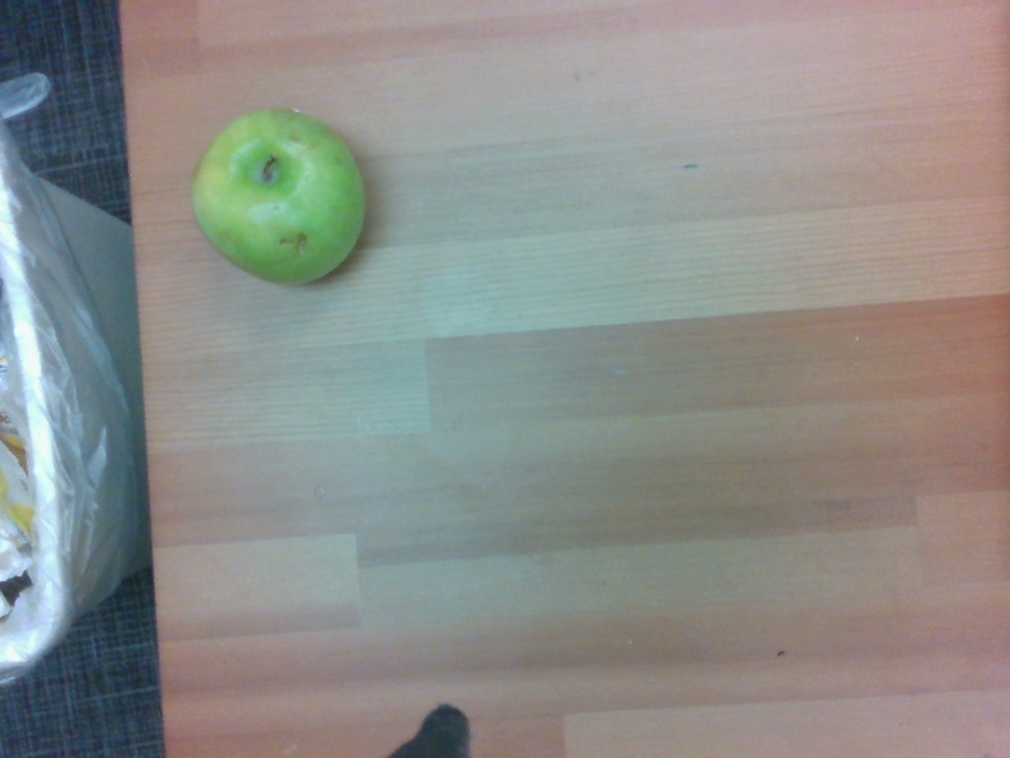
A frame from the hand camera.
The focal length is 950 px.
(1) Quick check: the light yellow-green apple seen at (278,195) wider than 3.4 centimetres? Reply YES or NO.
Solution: YES
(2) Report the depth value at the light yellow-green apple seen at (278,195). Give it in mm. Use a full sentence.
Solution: The z-distance from the camera to the light yellow-green apple seen at (278,195) is 386 millimetres.
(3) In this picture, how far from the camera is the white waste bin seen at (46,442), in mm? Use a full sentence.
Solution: The z-distance from the camera to the white waste bin seen at (46,442) is 526 millimetres.
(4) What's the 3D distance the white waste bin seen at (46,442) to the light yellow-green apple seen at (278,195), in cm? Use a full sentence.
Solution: The direct distance between the white waste bin seen at (46,442) and the light yellow-green apple seen at (278,195) works out to 23.9 centimetres.
